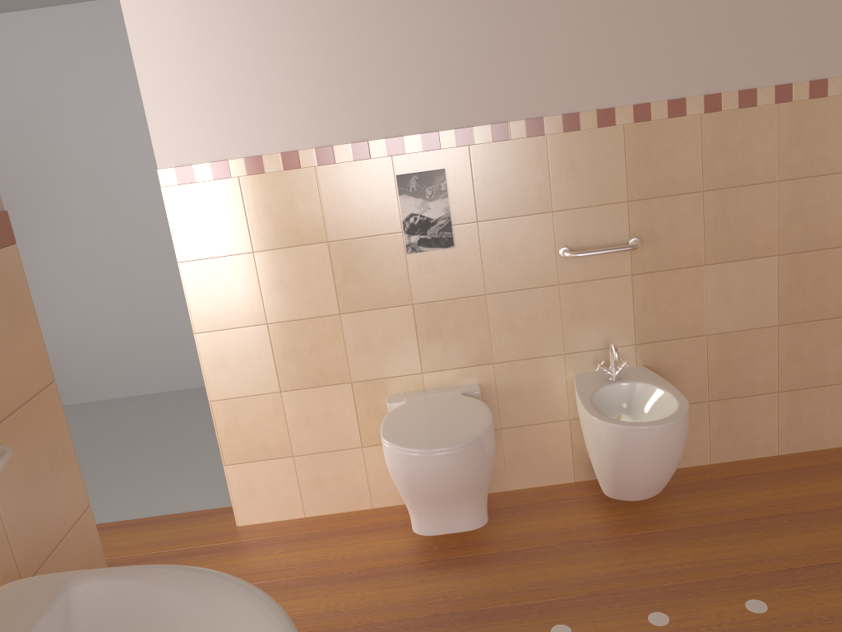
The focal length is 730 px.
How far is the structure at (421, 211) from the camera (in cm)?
255.9
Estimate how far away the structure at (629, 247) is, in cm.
257.3
